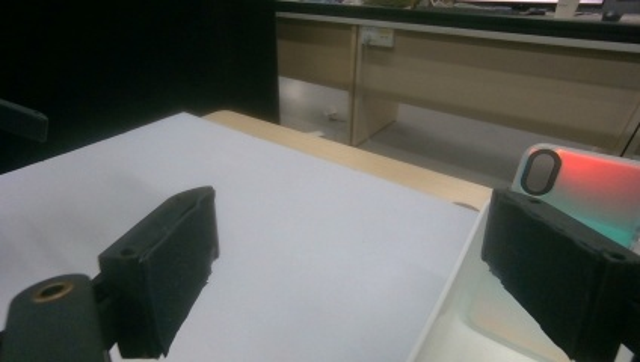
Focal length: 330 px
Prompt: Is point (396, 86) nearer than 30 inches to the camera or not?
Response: no

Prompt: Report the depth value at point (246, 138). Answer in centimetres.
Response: 55.6

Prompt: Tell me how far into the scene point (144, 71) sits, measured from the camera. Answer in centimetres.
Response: 128.1

